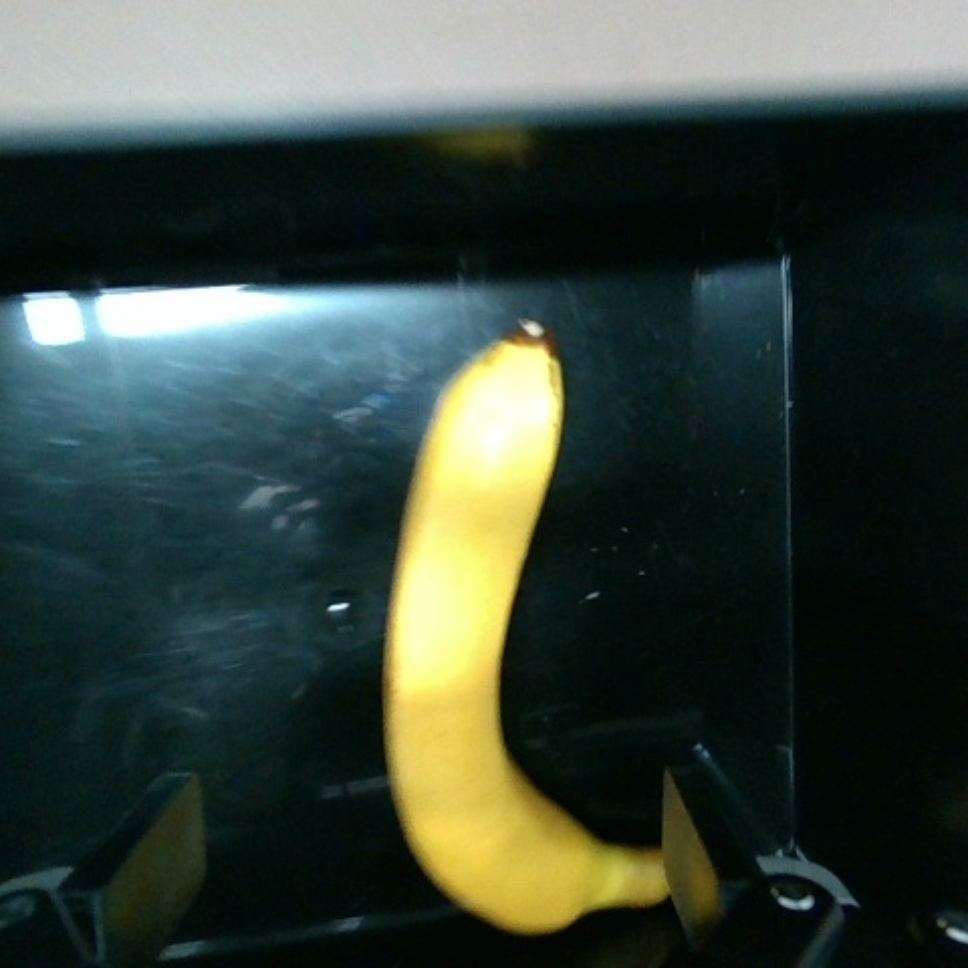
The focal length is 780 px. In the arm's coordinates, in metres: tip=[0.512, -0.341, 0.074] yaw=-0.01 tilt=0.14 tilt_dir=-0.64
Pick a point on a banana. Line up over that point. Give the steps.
Banana: pixel (495, 845)
Going straight down, the gripper lands at: (427, 688)
Offset right in the image ≈ 0.019 m
Offset up in the image ≈ -0.053 m
Image right, in the arm's axes = (cos(yaw), sin(yaw)) = (cos(-0.01), sin(-0.01)) = (1.000, -0.010)
Image up, in the arm's axes = (-sin(yaw), cos(yaw)) = (0.010, 1.000)
Move = offset right × image right + offset up × image up = 0.019 × (1.000, -0.010) + (-0.053) × (0.010, 1.000) = (0.018, -0.053) m
Target = tip + move = (0.512, -0.341) + (0.018, -0.053) = (0.530, -0.394) m
Distance to move = √(0.018² + (-0.053)²) = 0.056 m
Lined up to begin with (within 0.02 m)? 0.056 ≥ 0.02, so no
